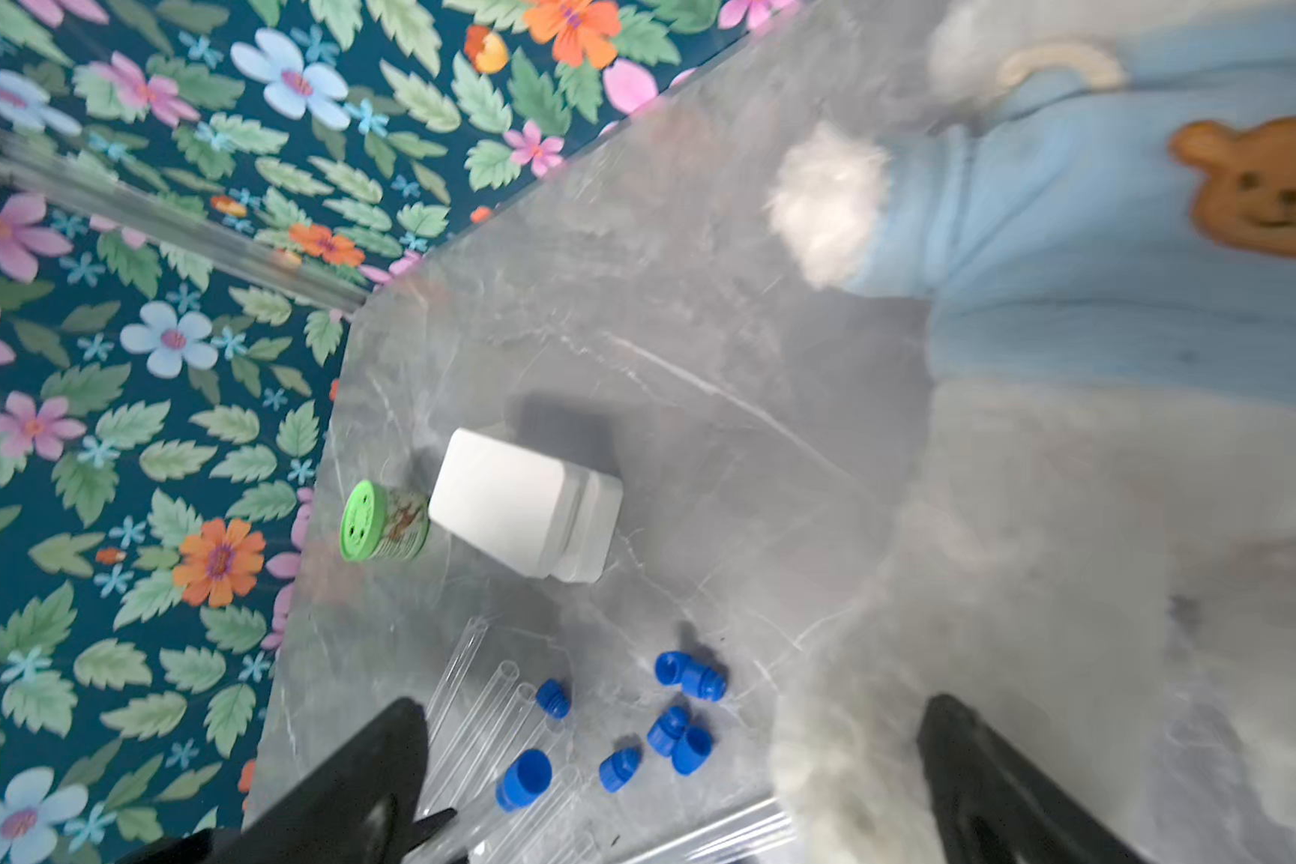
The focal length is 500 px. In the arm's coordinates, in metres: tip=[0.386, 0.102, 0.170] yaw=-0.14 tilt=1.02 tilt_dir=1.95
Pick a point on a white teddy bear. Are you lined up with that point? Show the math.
White teddy bear: pixel (1084, 271)
Spot straight below the gripper: (902, 686)
Gap right in the image ≈ 0.085 m
Gap up in the image ≈ 0.103 m
Image right, in the arm's axes = (cos(yaw), sin(yaw)) = (cos(-0.14), sin(-0.14)) = (0.990, -0.140)
Image up, in the arm's axes = (-sin(yaw), cos(yaw)) = (0.140, 0.990)
Move = gap right × image right + gap up × image up = 0.085 × (0.990, -0.140) + 0.103 × (0.140, 0.990) = (0.099, 0.090) m
Target = tip + move = (0.386, 0.102) + (0.099, 0.090) = (0.485, 0.192) m
Length of the move = √(0.099² + 0.090²) = 0.134 m
Lined up (within 0.02 m)? 0.134 ≥ 0.02, so no
